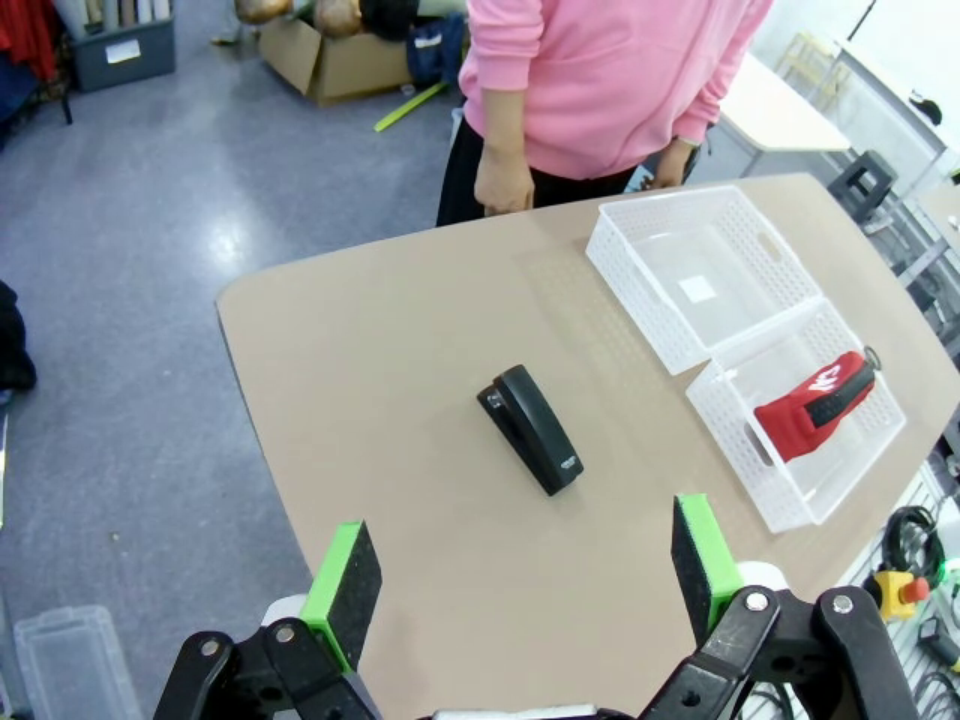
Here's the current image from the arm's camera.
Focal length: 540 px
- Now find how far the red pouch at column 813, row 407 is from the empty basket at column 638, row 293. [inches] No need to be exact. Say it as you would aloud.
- nine inches
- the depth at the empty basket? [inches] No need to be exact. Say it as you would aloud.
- twenty-three inches
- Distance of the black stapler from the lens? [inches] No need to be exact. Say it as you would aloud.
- eighteen inches
